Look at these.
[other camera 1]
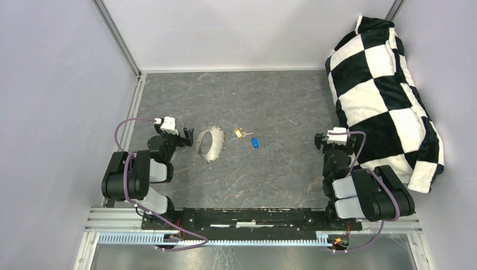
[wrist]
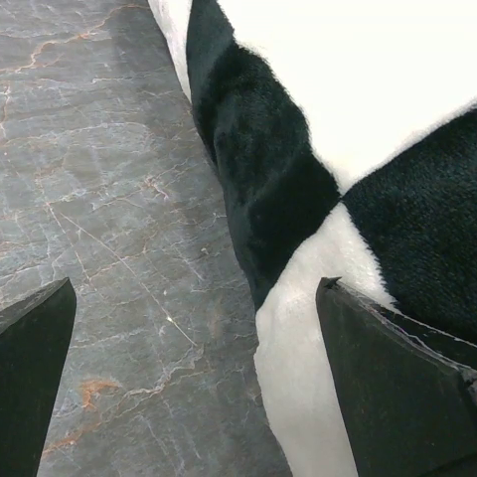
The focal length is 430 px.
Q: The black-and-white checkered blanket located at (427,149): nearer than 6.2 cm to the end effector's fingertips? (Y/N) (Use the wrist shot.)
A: N.
